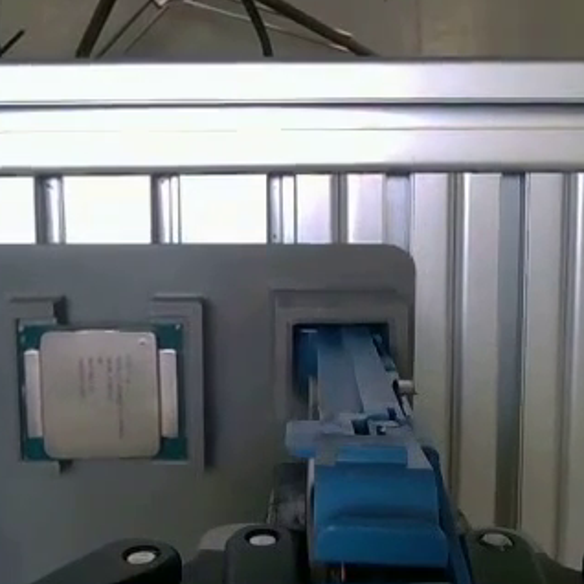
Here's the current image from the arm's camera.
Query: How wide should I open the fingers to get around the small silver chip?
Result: roughly 37mm
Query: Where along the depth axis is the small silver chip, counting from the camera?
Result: 227mm.
